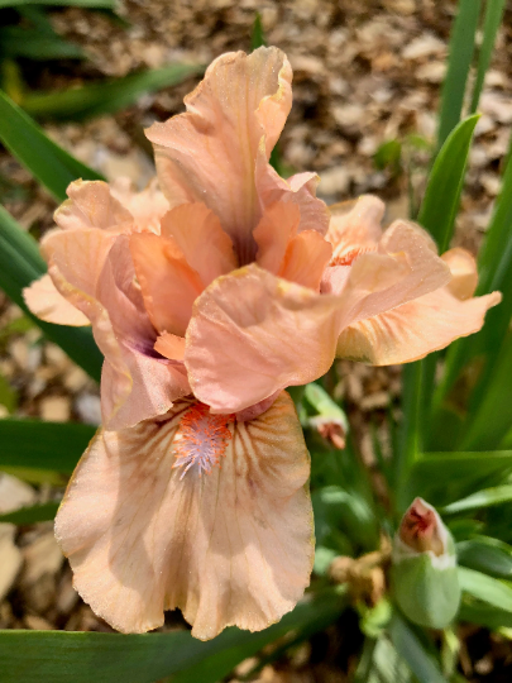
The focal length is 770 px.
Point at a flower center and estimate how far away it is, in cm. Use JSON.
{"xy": [201, 439], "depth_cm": 15.9}
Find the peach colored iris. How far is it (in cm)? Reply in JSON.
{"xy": [224, 352], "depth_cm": 14.6}
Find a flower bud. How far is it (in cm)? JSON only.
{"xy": [425, 568], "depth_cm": 17.1}
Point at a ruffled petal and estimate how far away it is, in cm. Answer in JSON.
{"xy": [192, 523], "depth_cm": 15.3}
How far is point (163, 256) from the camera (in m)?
0.163
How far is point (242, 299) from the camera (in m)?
0.135
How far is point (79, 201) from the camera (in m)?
0.153
